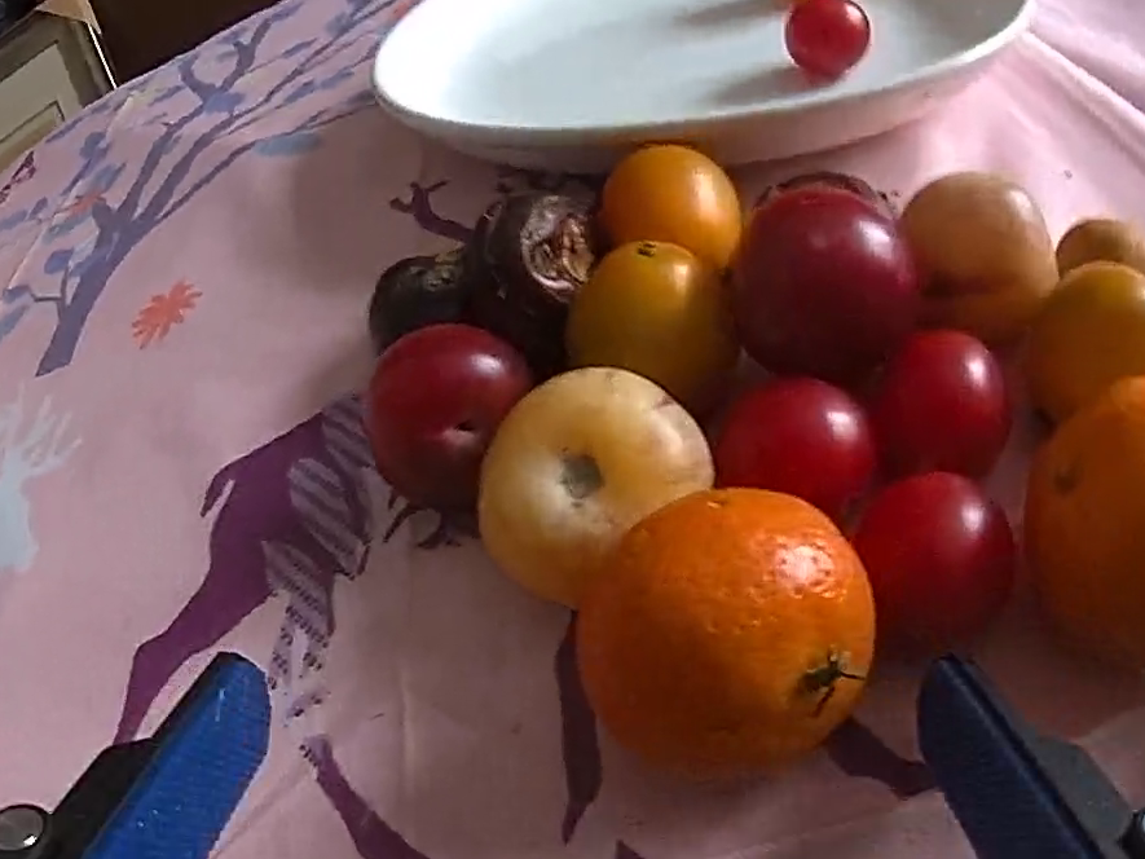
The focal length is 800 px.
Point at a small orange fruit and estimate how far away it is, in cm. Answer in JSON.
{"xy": [729, 619], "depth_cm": 10.2}
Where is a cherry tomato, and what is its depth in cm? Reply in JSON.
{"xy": [829, 29], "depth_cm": 22.8}
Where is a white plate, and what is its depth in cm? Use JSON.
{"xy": [585, 47], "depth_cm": 30.8}
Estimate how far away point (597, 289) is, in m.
0.16
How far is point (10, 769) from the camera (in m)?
0.15
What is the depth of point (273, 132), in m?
0.35
